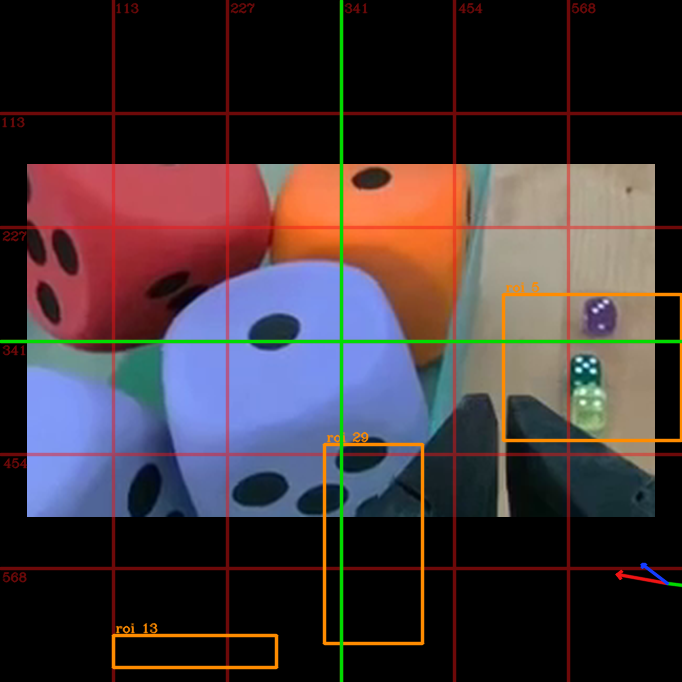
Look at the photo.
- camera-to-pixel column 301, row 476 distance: 8.4 inches
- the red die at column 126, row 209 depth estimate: 9.3 inches
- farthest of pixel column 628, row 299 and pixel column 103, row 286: pixel column 628, row 299
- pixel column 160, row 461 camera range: 9.3 inches
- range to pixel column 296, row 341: 8.8 inches
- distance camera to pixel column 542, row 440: 3.4 inches
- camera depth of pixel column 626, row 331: 12.1 inches
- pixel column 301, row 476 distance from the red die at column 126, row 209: 4.2 inches
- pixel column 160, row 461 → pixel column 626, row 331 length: 8.2 inches
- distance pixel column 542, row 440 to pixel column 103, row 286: 7.6 inches
